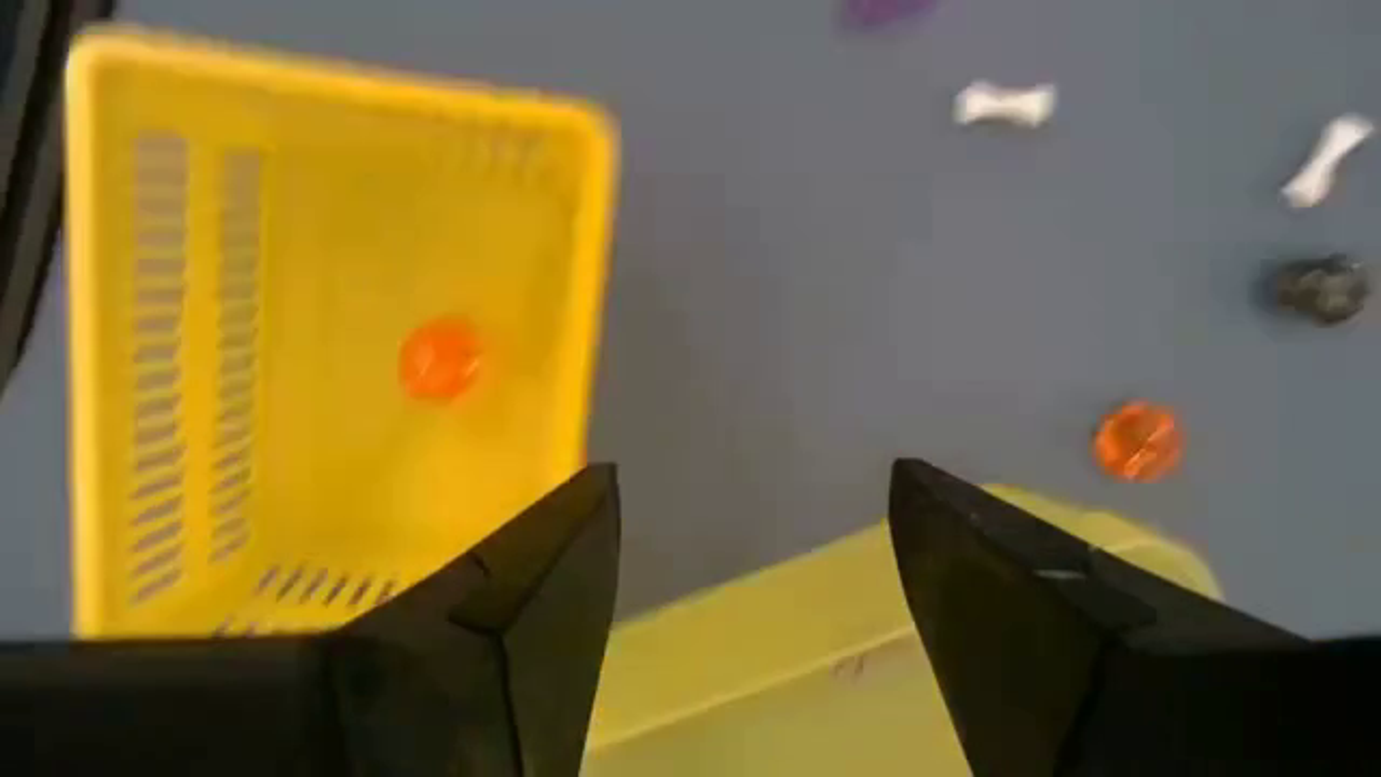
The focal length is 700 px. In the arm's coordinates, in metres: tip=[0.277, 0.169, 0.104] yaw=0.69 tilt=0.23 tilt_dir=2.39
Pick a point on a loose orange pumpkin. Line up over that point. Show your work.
Loose orange pumpkin: pixel (1140, 441)
Where the gripper would land: (732, 405)
Gap right in the picture ≈ 0.125 m
Gap up in the picture ≈ -0.011 m
Picture right, in the arm's axes = (cos(yaw), sin(yaw)) = (cos(0.69), sin(0.69)) = (0.771, 0.637)
Picture up, in the arm's axes = (-sin(yaw), cos(yaw)) = (-0.637, 0.771)
Move = gap right × picture right + gap up × picture up = 0.125 × (0.771, 0.637) + (-0.011) × (-0.637, 0.771) = (0.103, 0.071) m
Goal = tip + move = (0.277, 0.169) + (0.103, 0.071) = (0.380, 0.240) m
Length of the move = √(0.103² + 0.071²) = 0.125 m
Lined up before the move (within 0.02 m)? 0.125 ≥ 0.02, so no
